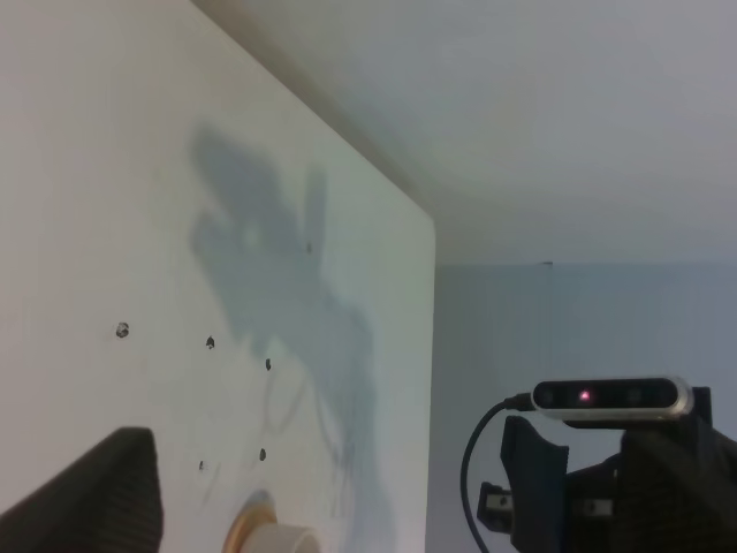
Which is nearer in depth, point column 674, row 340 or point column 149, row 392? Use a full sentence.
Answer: Out of point column 674, row 340 and point column 149, row 392, closest to the camera is point column 149, row 392.
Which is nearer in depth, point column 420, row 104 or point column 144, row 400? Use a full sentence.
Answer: Out of point column 420, row 104 and point column 144, row 400, closest to the camera is point column 144, row 400.
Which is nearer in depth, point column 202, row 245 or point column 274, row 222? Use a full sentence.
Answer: Out of point column 202, row 245 and point column 274, row 222, closest to the camera is point column 202, row 245.
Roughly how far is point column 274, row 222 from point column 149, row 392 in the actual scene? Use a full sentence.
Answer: A straight line from point column 274, row 222 to point column 149, row 392 would be 16.2cm long.
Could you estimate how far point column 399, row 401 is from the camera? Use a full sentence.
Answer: The camera sees point column 399, row 401 at a depth of 72.3cm.
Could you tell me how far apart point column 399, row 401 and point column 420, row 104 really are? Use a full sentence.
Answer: In the real scene, point column 399, row 401 and point column 420, row 104 are separated by 30.3cm, point to point.
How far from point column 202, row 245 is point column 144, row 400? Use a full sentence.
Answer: The segment joining point column 144, row 400 and point column 202, row 245 has a length of 9.5cm.
